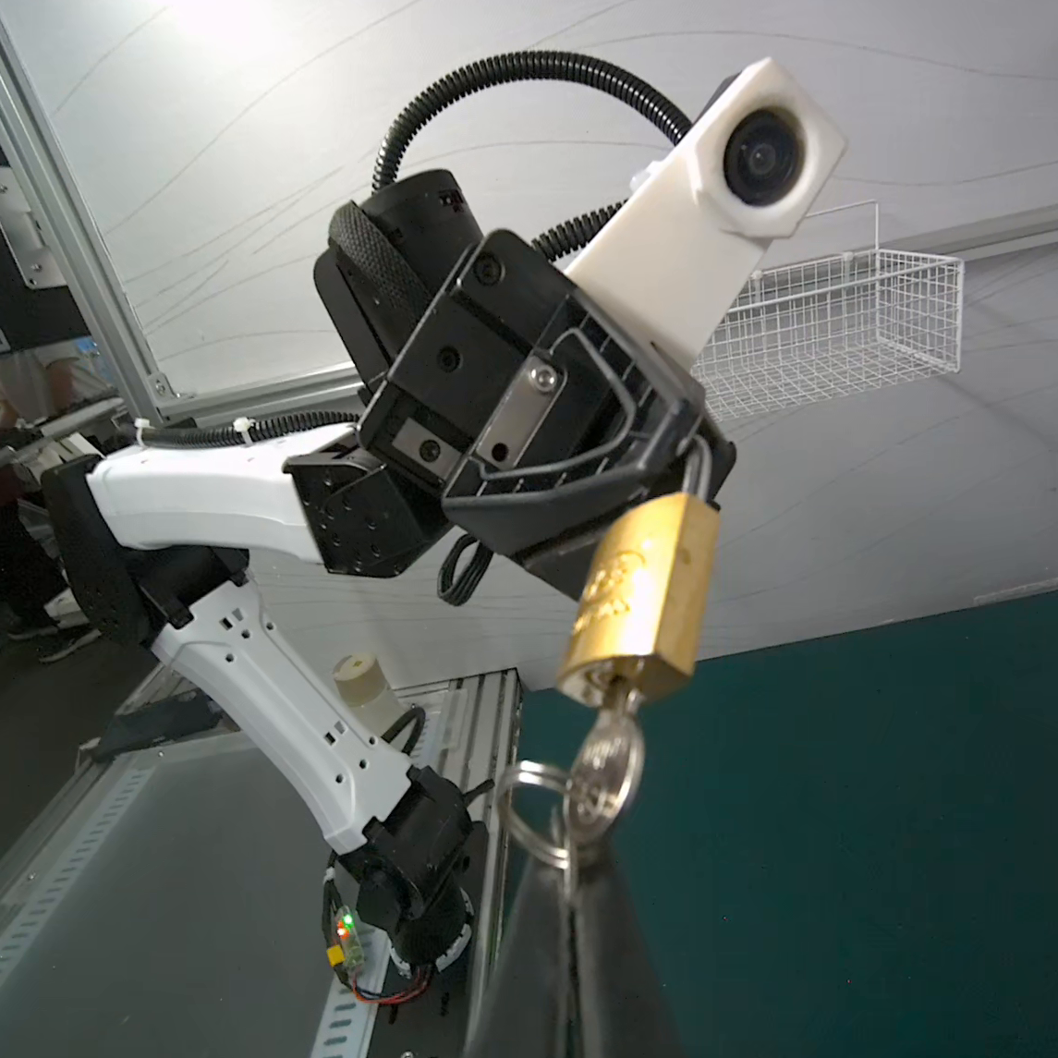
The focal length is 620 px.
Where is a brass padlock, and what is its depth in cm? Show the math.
Position in the image: (637, 628)
Opposite edges: (623, 681), (679, 492)
Size in the image = √((679 − 623)² + (681 − 492)²) = 197 px
True size ≈ 2.7 cm
Depth = focal length × true size ÷ size in the image = 620 × 2.7 ÷ 197 = 8.5 cm
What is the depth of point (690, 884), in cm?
52.1
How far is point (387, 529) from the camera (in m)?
0.28
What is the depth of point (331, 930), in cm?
50.1
